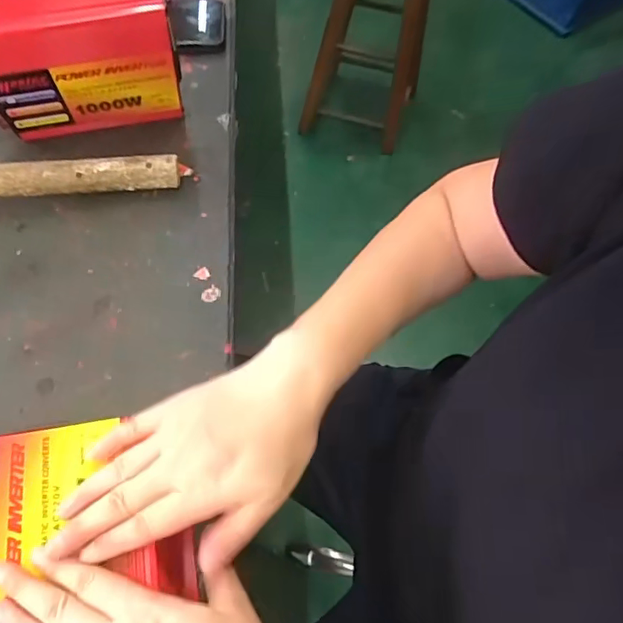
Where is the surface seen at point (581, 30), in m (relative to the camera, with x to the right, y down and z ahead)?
(0.771, -0.813, 1.621)

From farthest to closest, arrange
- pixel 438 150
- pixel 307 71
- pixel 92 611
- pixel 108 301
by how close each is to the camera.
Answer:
pixel 307 71 → pixel 438 150 → pixel 108 301 → pixel 92 611

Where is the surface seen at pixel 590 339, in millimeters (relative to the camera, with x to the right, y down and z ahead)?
(119, 13, 237)

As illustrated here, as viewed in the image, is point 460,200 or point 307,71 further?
point 307,71

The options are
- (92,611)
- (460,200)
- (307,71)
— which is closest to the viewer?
(92,611)

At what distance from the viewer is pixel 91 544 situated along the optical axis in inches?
11.04

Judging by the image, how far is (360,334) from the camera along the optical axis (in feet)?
1.146

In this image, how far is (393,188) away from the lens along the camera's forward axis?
1.423 metres

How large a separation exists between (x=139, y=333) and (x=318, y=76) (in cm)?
117.9

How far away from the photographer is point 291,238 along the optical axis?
1.343m

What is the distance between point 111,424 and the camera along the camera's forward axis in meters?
0.324

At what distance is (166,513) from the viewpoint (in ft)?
0.930

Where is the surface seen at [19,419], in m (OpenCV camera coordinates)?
(-0.233, 0.086, 0.382)

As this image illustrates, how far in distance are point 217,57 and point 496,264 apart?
40.3 cm

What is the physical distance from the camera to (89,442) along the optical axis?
1.047ft

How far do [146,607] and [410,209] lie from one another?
0.327 m

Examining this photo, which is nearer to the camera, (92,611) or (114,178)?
(92,611)

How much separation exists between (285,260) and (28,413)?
3.212 ft

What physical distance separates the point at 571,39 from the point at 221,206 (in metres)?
1.575

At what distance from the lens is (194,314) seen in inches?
17.24

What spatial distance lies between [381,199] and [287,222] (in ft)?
0.862

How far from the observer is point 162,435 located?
0.986ft

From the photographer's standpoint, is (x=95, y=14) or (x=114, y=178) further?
(x=114, y=178)
